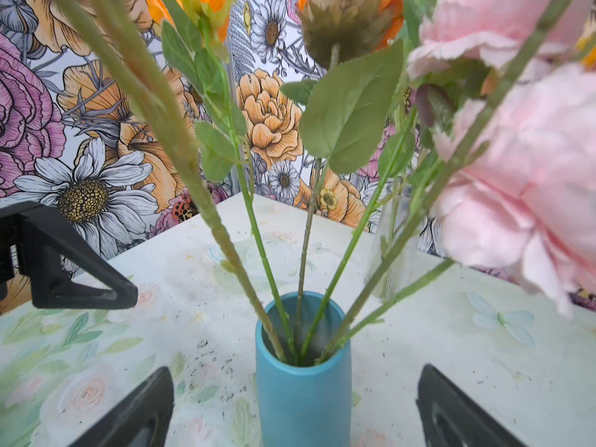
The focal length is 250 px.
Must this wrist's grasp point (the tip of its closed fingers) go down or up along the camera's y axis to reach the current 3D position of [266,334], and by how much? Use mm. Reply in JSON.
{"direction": "down", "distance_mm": 25}

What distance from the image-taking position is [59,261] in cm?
16.9

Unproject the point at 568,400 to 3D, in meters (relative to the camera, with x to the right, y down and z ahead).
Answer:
(0.373, 0.226, 0.338)

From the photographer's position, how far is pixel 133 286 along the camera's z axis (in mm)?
164

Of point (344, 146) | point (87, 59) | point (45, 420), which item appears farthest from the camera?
point (87, 59)

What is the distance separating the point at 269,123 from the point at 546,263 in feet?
2.511

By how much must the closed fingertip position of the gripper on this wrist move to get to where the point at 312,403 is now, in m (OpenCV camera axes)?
(0.010, 0.060, 0.074)

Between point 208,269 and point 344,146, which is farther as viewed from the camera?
point 208,269

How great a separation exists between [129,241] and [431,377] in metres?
0.762

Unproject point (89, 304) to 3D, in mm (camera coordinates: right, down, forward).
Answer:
(-141, 51, 166)

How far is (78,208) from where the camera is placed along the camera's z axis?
0.556m

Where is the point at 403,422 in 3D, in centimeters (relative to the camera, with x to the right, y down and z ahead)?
(13.6, 24.1, 31.6)

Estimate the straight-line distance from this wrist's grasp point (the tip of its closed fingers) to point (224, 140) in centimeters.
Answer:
13.4

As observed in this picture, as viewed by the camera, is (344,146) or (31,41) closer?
(344,146)

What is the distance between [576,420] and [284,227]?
23.21 inches

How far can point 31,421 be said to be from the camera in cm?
31.5

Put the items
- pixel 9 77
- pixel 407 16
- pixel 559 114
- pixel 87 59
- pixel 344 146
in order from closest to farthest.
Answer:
pixel 559 114 < pixel 407 16 < pixel 344 146 < pixel 9 77 < pixel 87 59

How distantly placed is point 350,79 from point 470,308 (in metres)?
0.466

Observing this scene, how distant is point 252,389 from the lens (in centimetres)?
34.9

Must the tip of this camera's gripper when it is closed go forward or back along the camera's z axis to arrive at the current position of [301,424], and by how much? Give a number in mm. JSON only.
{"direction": "forward", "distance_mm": 84}

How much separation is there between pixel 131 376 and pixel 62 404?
0.276 feet

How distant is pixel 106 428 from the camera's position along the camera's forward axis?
6.3 centimetres

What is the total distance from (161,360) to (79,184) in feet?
1.376

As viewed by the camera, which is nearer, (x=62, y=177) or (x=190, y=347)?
(x=190, y=347)

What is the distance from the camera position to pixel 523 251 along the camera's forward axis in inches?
2.87

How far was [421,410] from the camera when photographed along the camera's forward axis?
0.089 meters

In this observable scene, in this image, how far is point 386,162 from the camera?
184 mm
